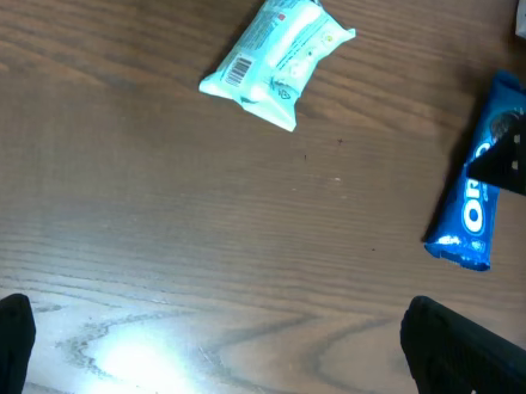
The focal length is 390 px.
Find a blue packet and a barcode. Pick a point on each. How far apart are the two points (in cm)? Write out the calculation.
Blue packet: at (458, 242), depth ≈ 36.1 cm
Barcode: at (238, 71), depth ≈ 30.8 cm
Difference across the image ≈ 25.5 cm
Depth difference = 36.1 − 30.8 = 5.3 cm
Straight-line distance = √(difference across the image² + depth difference²) = √(25.5² + 5.3²) = 26.0 cm
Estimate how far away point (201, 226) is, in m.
0.335
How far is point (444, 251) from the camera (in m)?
0.367
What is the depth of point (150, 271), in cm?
32.5
